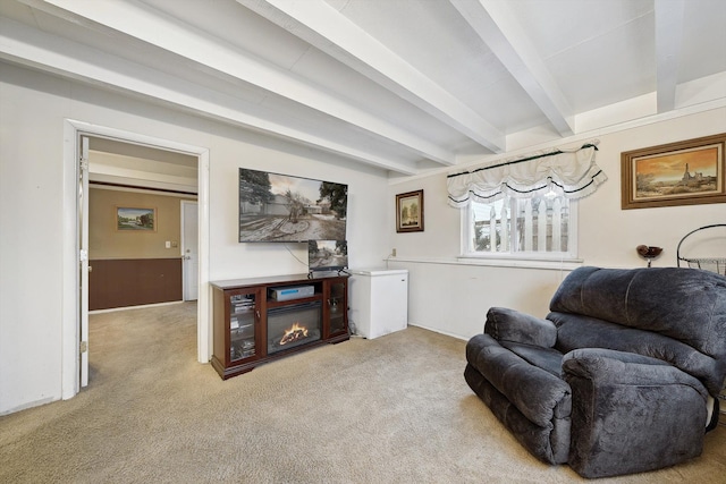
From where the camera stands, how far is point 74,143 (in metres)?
2.04

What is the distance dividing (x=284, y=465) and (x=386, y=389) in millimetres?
960

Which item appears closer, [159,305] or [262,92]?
[262,92]

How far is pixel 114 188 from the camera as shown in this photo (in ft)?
14.8

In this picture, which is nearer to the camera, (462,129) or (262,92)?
(262,92)

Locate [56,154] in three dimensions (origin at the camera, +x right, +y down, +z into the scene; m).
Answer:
(-2.23, -0.64, 1.97)

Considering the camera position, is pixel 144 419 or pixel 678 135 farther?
pixel 678 135

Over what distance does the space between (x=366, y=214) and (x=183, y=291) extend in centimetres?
384

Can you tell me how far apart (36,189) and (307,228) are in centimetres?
207

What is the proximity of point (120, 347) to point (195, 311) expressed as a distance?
5.22 ft

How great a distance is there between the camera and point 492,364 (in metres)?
1.74

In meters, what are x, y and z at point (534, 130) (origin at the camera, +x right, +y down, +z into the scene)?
(1.81, -1.17, 2.85)

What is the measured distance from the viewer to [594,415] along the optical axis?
1294 millimetres

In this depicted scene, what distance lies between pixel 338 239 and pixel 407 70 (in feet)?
6.47

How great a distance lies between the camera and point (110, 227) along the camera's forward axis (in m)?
4.54

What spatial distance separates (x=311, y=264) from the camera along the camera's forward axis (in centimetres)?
304

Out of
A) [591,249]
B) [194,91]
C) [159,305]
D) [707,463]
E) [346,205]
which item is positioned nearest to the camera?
[707,463]

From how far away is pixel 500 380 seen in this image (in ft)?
5.36

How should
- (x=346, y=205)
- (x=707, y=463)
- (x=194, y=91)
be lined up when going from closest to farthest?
(x=707, y=463)
(x=194, y=91)
(x=346, y=205)

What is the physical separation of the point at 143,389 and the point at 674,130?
4.63 metres

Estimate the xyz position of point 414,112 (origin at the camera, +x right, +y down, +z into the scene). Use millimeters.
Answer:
(487, -1220, 2557)

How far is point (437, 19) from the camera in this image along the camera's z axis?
1.50 m

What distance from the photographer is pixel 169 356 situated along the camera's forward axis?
2.74m
